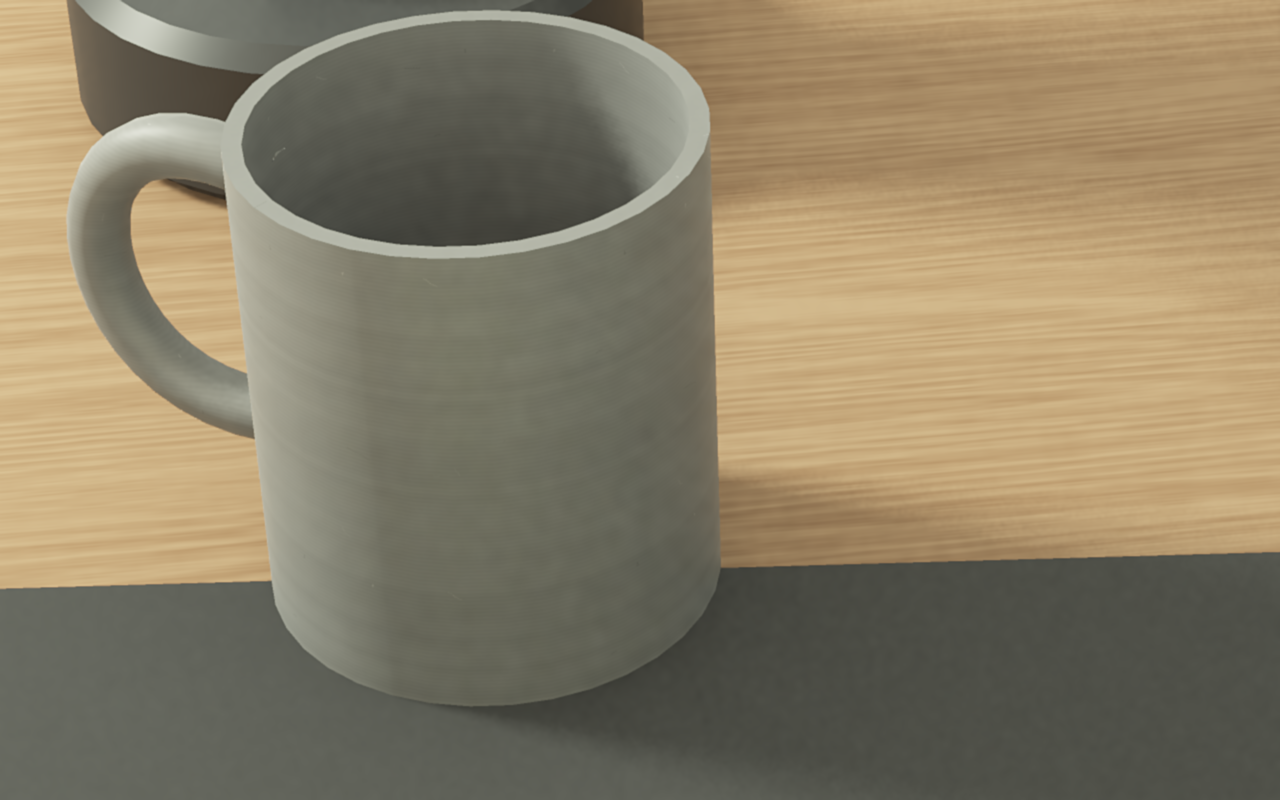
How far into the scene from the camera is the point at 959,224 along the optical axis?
2.061 ft

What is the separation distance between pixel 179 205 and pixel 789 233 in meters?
0.114

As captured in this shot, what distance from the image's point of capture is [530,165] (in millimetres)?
542

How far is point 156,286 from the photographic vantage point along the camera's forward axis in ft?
2.033

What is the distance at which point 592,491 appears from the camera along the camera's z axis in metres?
0.500

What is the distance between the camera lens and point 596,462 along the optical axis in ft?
1.632

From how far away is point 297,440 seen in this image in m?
0.503

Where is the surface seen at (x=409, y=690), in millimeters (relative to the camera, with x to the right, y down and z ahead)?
(-35, 44, 518)

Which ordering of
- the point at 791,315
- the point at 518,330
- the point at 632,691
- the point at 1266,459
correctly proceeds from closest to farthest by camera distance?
the point at 518,330
the point at 632,691
the point at 1266,459
the point at 791,315

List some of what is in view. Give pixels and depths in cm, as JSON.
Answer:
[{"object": "mug", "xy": [455, 384], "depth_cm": 48.4}]

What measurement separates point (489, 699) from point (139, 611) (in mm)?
61

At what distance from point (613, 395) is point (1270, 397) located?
0.460 ft

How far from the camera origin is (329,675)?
52.4 centimetres

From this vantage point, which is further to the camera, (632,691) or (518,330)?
(632,691)

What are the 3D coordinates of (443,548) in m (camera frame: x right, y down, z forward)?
(-0.029, 0.022, 0.501)

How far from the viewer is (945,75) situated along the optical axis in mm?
673

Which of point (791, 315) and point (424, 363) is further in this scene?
point (791, 315)

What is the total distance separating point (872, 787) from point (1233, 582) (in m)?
0.074
